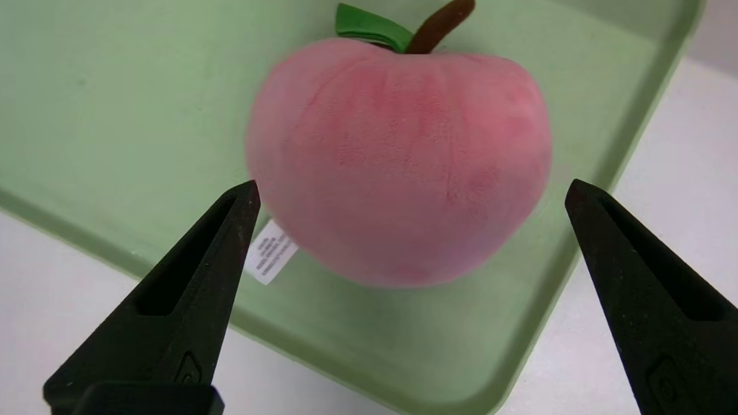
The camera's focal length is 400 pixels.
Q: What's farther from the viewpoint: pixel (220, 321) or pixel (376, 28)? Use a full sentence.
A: From the camera's viewpoint, the farther of pixel (220, 321) and pixel (376, 28) is pixel (376, 28).
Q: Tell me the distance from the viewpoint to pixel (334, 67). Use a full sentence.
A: From the viewpoint of this photo, pixel (334, 67) is 14.1 centimeters away.
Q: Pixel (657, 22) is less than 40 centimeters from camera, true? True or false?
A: true
